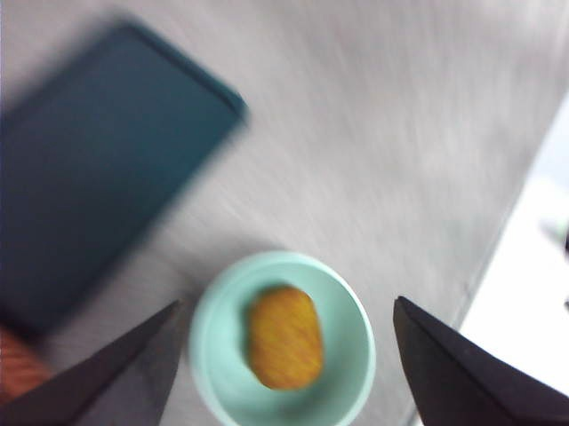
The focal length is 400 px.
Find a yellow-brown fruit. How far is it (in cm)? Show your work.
Position in the image: (284, 337)
Edges: (283, 286), (287, 389)
Span in pixels = √((287 − 283)² + (389 − 286)²) = 103 px
Real span ≈ 7.2 cm
Depth = focal length × real span ÷ span in pixels = 400 × 7.2 ÷ 103 = 28.0 cm
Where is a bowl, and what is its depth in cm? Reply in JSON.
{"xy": [212, 346], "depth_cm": 29.6}
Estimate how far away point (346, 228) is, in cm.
36.7
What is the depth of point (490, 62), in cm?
47.6
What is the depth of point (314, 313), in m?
0.30
